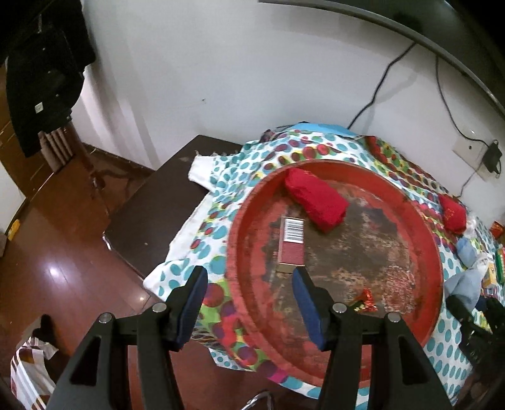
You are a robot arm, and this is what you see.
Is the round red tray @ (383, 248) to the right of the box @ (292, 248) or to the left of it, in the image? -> Right.
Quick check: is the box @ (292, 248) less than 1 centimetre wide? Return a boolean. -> False
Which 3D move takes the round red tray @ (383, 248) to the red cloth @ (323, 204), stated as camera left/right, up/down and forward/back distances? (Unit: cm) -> Left: 10.9 centimetres; up: 6.4 centimetres; back: 0.9 centimetres.
